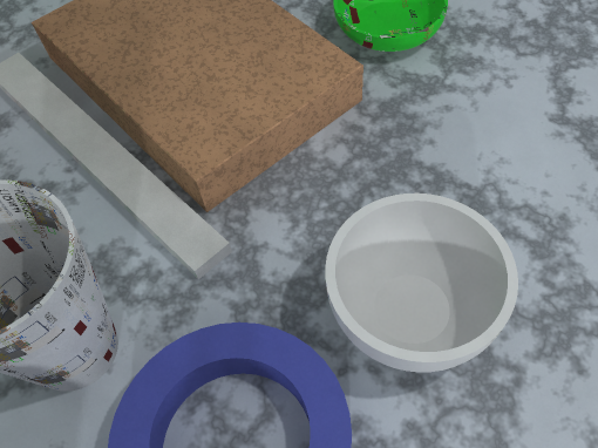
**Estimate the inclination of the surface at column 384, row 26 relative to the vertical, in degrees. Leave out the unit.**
90

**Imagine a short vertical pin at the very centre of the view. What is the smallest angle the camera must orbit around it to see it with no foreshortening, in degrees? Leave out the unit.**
57

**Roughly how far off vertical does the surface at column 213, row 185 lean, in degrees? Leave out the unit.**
0

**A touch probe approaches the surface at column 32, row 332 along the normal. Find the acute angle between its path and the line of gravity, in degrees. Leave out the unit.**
83

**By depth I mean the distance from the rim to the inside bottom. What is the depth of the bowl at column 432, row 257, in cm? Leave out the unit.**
4.4

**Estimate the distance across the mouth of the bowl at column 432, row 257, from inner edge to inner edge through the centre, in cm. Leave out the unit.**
8.5

